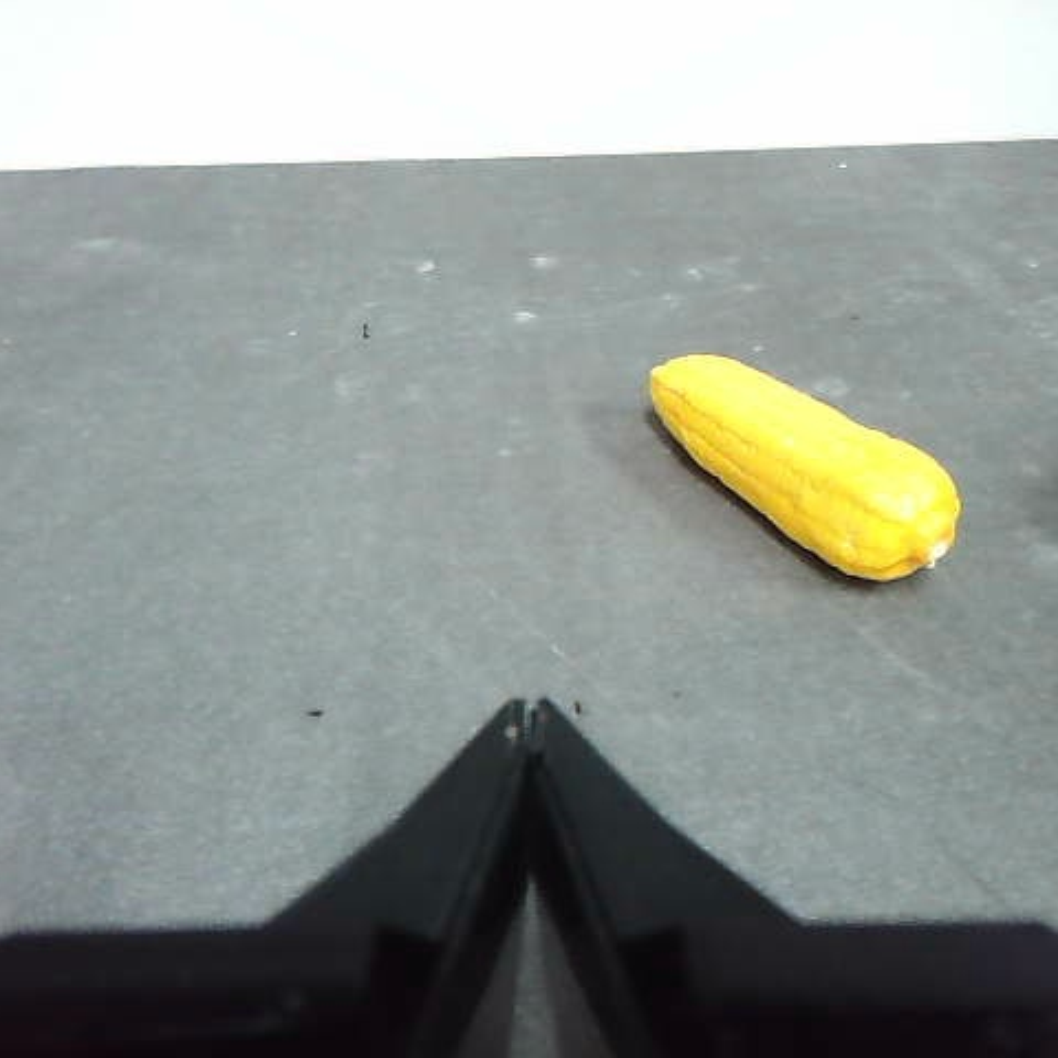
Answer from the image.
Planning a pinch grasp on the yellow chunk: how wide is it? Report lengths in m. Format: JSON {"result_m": 0.043}
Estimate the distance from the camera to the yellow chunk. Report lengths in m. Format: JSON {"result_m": 0.296}
